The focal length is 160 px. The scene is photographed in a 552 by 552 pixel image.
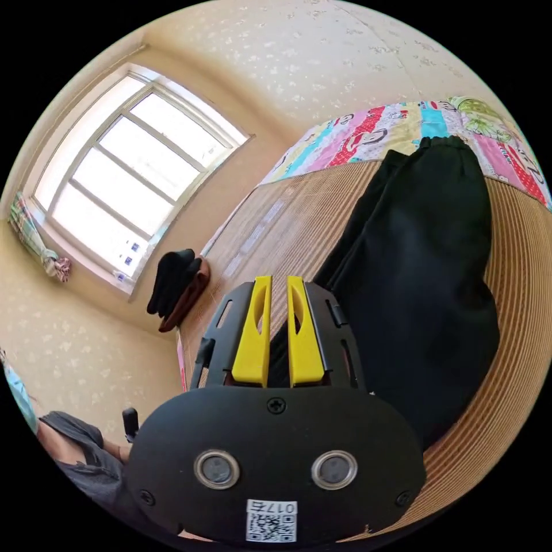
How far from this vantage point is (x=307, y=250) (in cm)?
30.9

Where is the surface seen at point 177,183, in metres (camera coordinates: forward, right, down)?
(1.020, -0.807, -0.798)

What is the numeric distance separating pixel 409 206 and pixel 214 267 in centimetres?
61.8

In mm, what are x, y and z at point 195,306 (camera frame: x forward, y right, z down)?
(555, -303, 92)

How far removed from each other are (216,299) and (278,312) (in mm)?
261

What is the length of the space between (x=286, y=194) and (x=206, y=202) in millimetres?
822

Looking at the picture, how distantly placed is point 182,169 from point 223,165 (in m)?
0.38

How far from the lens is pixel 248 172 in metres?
1.10

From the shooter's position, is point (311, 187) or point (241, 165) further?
point (241, 165)

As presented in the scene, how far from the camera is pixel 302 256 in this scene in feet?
1.02

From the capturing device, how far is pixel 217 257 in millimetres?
641

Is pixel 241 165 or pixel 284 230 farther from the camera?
pixel 241 165

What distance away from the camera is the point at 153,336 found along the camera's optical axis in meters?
1.14

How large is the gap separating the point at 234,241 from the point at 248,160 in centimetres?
93.3

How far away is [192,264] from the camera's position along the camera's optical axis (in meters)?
0.52

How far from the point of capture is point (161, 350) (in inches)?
42.62

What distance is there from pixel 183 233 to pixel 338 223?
112.5 cm

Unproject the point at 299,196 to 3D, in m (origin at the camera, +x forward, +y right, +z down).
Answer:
(0.433, 0.068, -0.249)

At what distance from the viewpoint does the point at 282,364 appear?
225mm

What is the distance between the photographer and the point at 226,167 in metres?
1.01

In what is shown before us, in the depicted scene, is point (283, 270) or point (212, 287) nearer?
point (283, 270)

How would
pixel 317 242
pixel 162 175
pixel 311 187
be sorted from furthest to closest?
pixel 162 175
pixel 311 187
pixel 317 242

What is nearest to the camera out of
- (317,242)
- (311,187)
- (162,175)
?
(317,242)
